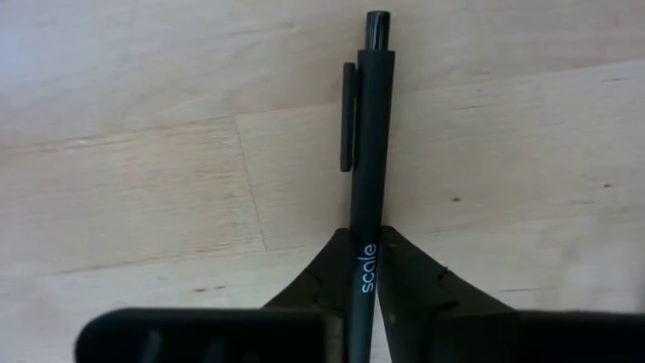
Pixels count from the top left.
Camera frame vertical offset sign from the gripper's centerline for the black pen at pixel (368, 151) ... up
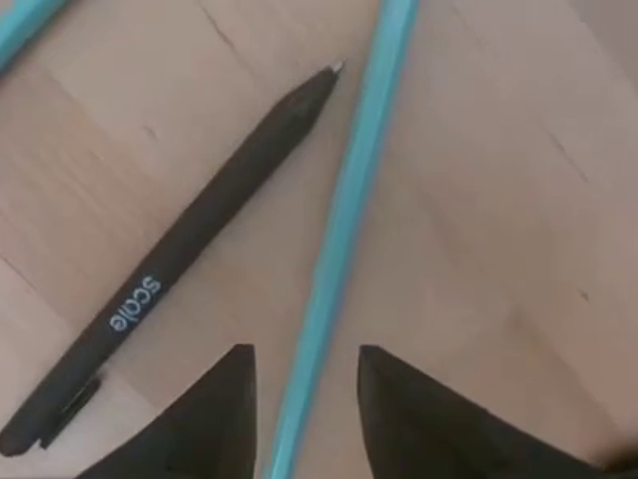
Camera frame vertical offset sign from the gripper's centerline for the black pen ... up
